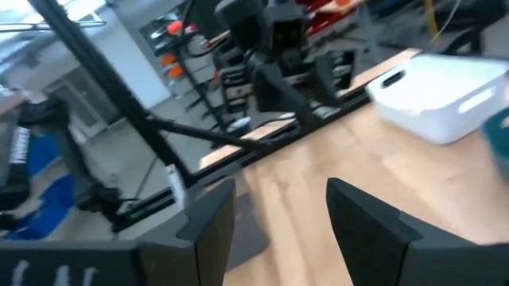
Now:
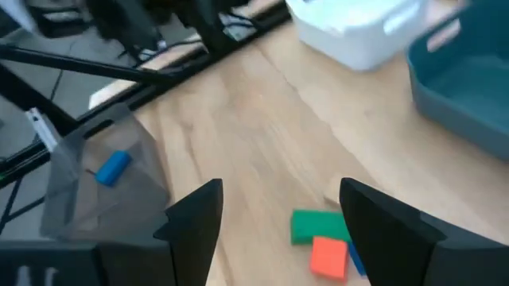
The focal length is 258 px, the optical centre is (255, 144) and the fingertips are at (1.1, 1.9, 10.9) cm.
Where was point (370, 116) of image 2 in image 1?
[453, 182]
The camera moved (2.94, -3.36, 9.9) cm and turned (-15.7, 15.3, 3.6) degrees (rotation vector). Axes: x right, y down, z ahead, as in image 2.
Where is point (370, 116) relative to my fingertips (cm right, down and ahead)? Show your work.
Match in image 1: (453, 182)
Lens distortion: small, but there's too little parallax to triangulate reliably
Estimated depth ≈ 32.8 cm
Right of the camera = (x - centre x) · depth / focal length = (370 - 255) · 32.8 / 258 = 14.6 cm
Down from the camera = (y - centre y) · depth / focal length = (116 - 144) · 32.8 / 258 = -3.6 cm
From the fingertips = (right, down, depth) - fingertips = (14.6, -3.6, 32.8) - (1.1, 1.9, 10.9) = (13.5, -5.5, 21.9) cm
Would the fingertips close on that exact spot? no
